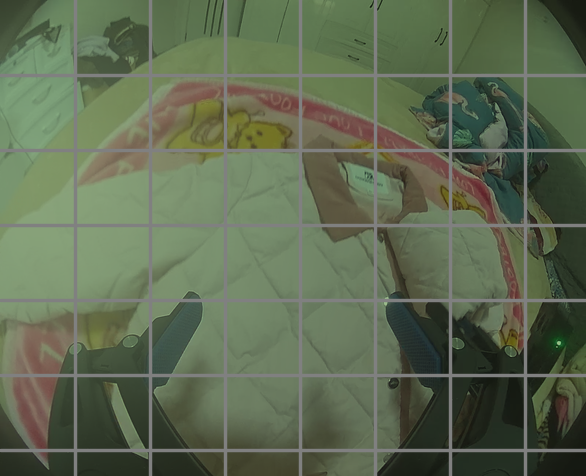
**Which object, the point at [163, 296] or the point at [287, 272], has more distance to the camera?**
The point at [287, 272]

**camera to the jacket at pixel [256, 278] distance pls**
22.5 cm

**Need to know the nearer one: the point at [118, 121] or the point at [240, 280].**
The point at [240, 280]

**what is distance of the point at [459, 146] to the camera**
61.9 cm

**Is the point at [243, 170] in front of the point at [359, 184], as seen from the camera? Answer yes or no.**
Yes

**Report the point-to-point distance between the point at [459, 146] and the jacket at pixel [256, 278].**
84.5 cm

